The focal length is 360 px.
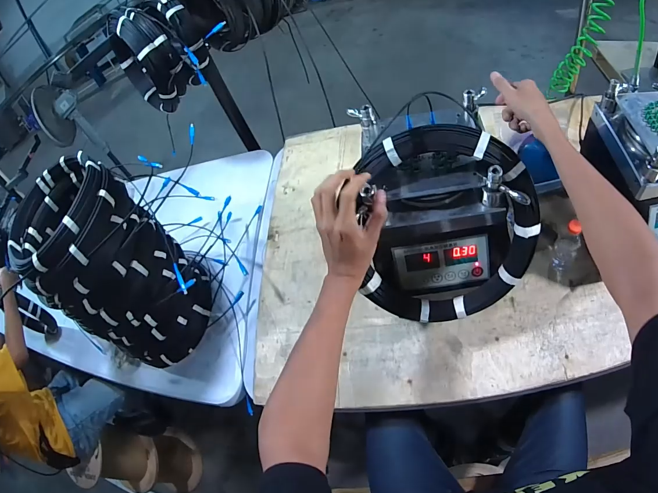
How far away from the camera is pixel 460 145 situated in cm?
43.2

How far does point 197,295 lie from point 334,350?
46.4cm

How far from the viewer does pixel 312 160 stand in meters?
0.952

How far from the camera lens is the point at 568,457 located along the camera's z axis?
48.8 centimetres

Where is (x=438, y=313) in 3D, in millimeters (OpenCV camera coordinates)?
(170, 110, 547)

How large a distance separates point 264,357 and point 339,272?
0.344 metres

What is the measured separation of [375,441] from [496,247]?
46.1 cm

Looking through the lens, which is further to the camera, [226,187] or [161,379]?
[226,187]

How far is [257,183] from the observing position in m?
1.017

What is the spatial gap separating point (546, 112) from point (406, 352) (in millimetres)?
483

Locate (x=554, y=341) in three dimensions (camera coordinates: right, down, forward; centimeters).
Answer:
(40.0, 19.3, 55.1)

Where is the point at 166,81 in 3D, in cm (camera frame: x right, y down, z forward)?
(-40.0, -35.3, 70.6)

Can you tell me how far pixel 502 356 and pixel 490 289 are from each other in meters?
0.157

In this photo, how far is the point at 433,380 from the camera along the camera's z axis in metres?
0.607

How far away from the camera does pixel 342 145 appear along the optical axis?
3.133ft

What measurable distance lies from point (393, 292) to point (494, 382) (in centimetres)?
25.1

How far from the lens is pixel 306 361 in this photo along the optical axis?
41.4cm

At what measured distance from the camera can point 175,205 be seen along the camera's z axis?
106.0 centimetres

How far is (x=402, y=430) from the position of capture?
660 millimetres
